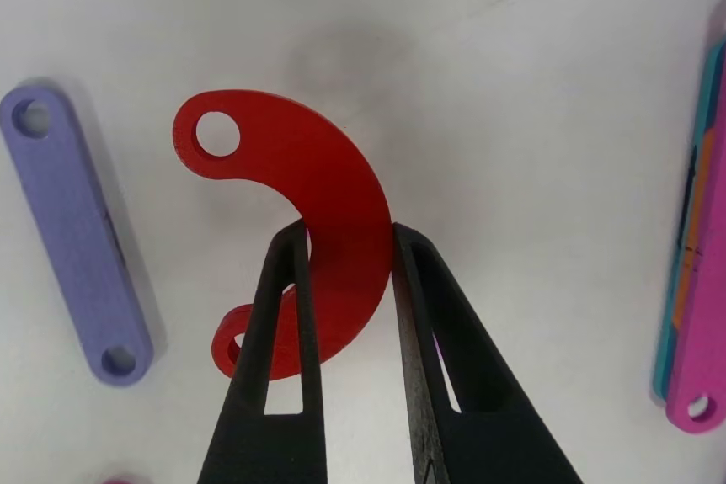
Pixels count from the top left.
Operator: how wide would u say the purple strip @ <74, 235> is
Robot: Maybe 2.0 cm.
Operator: farther from camera: the purple strip @ <74, 235> or the red curve @ <301, 169>?
Robot: I'd go with the purple strip.
Operator: Length of the straight line joining the red curve @ <301, 169> and the purple strip @ <74, 235>?
Robot: About 7.4 cm, straight-line.
Operator: How long is the purple strip @ <74, 235> in reality?
Robot: Estimated 8.7 cm.
